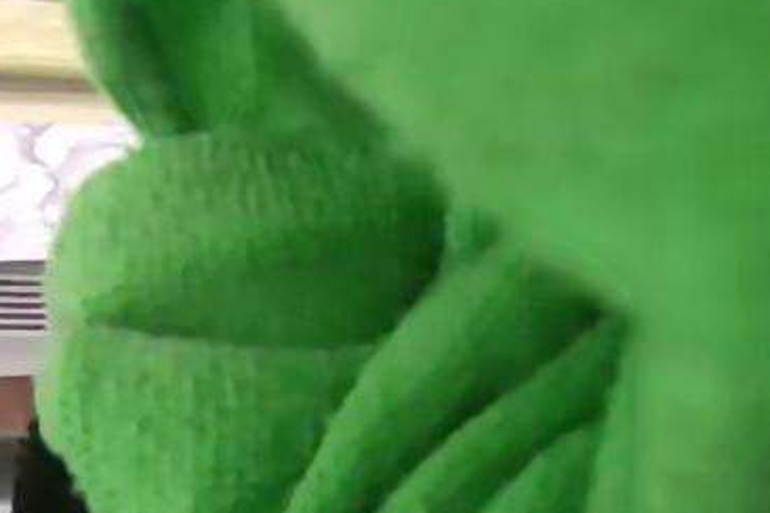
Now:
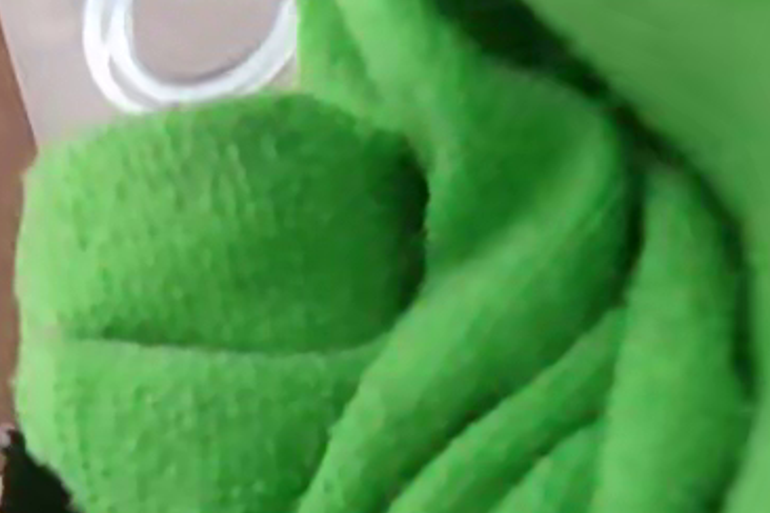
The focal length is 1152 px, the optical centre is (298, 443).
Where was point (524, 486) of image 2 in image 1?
moved
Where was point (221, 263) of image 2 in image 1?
moved
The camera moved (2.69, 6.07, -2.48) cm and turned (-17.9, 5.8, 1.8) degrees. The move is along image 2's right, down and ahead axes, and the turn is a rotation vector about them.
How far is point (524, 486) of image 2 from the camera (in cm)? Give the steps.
Match in image 1: it moved, so can't triangulate
Estimated depth ≈ 8.1 cm
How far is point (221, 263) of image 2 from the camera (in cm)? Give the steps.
Match in image 1: it moved, so can't triangulate
Estimated depth ≈ 8.5 cm
